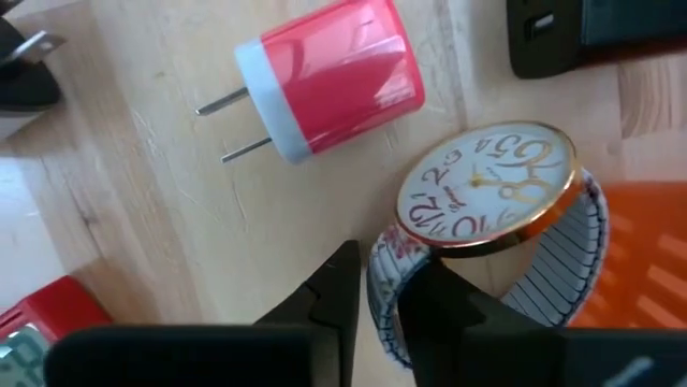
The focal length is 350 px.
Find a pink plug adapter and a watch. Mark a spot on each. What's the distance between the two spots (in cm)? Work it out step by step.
Pink plug adapter: at (321, 74), depth ≈ 6.8 cm
Watch: at (488, 194), depth ≈ 7.8 cm
Difference across the image ≈ 4.4 cm
Depth difference = 7.8 - 6.8 = 1.0 cm
Total distance = √(difference across the image² + depth difference²) = √(4.4² + 1.0²) = 4.5 cm
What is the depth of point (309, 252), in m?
0.108
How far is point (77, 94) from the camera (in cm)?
9.9
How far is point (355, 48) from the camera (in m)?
0.067
